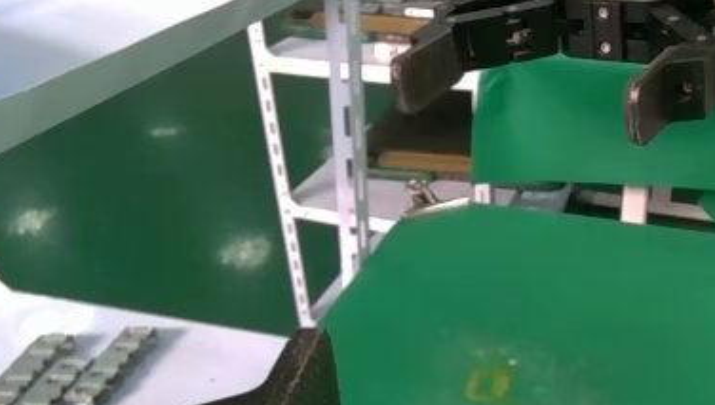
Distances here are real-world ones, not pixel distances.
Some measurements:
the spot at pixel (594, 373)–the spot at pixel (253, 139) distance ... 2.737 m.
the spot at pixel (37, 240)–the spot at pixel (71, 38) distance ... 2.371 m.
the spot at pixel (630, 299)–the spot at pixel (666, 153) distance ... 0.775 m.
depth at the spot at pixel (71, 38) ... 0.462 m.
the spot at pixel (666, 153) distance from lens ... 1.388 m.
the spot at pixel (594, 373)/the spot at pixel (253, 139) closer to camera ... The spot at pixel (594, 373).
